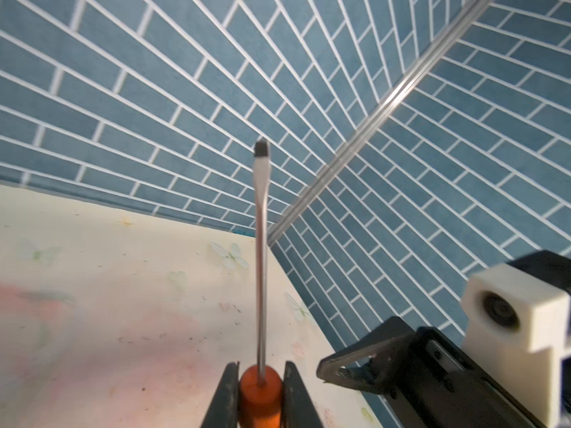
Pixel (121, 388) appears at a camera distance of 235 mm.
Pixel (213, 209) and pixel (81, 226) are 305 mm apart.
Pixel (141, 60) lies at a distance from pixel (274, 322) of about 498 mm.
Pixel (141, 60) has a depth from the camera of 330 mm.
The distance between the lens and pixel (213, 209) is 611 mm.
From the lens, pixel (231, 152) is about 530 mm away.
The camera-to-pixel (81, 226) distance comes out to 333 mm.
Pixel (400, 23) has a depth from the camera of 569 mm.
